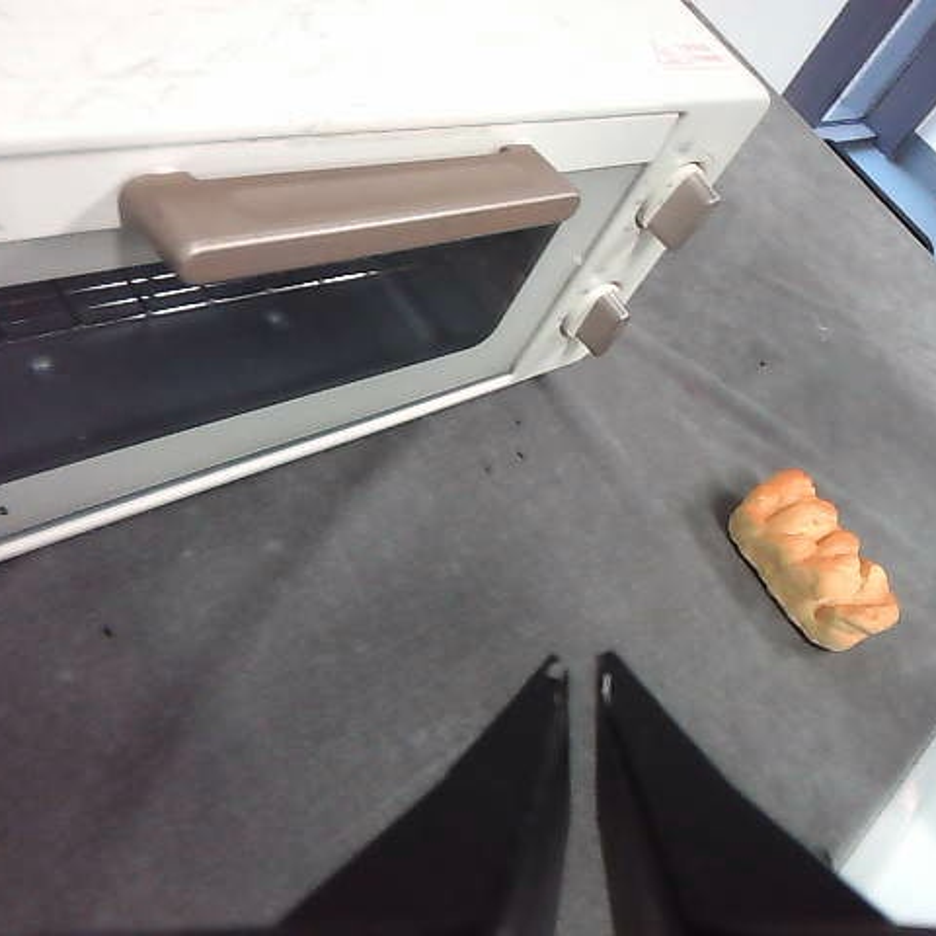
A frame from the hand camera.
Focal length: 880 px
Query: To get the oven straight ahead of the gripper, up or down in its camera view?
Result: Up.
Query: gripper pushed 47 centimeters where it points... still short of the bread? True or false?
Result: False.
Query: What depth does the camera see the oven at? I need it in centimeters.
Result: 21.5 centimeters.
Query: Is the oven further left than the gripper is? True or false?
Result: True.
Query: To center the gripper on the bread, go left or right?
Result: Right.
